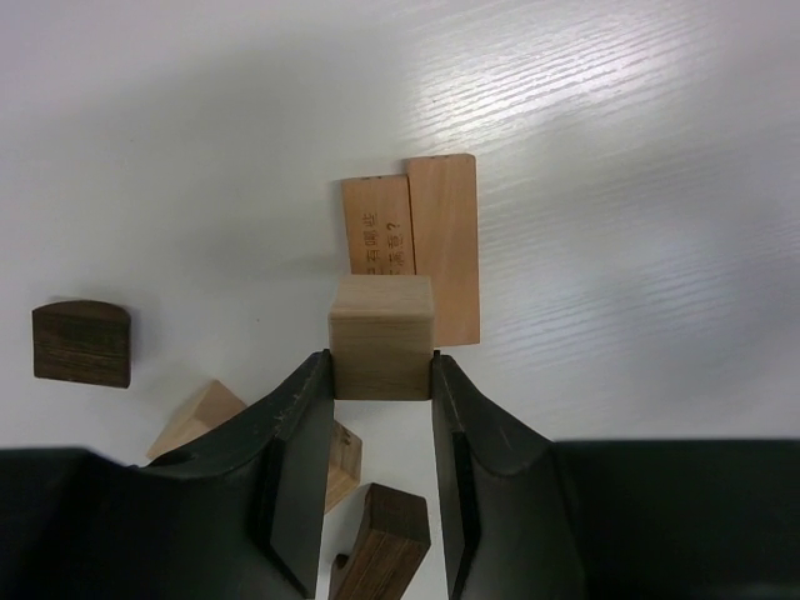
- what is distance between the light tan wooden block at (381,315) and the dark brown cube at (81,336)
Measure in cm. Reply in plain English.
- I get 13.2 centimetres.
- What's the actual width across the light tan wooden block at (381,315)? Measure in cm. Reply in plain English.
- 2.9 centimetres wide.
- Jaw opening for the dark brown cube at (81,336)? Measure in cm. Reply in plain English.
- roughly 3.6 centimetres
